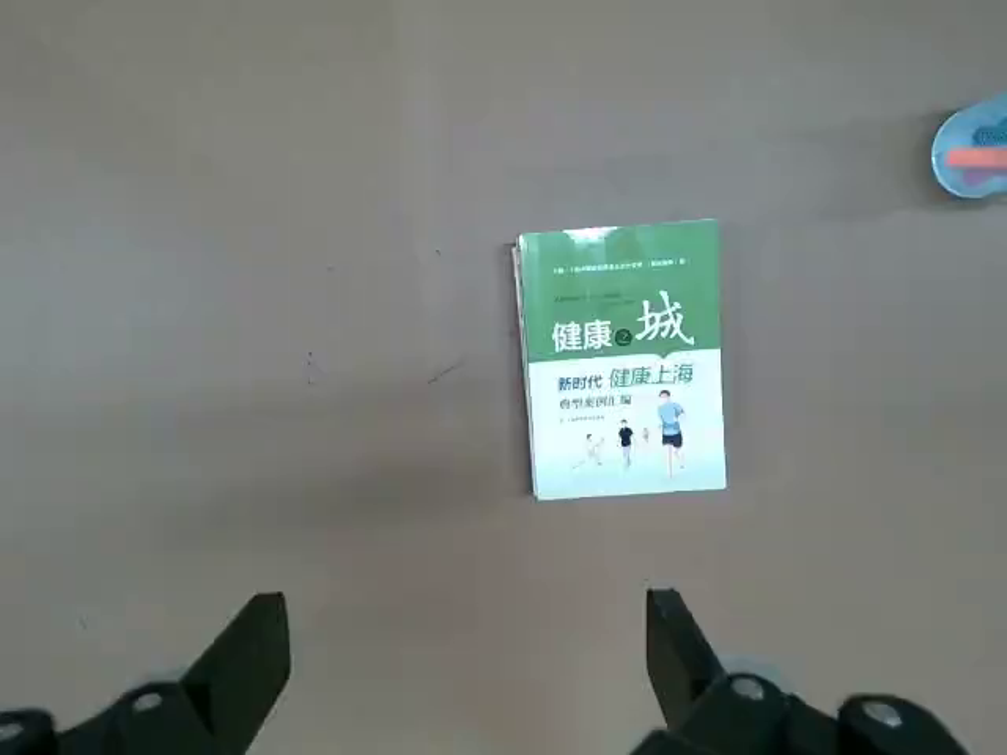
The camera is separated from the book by 535 mm.
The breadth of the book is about 174 mm.
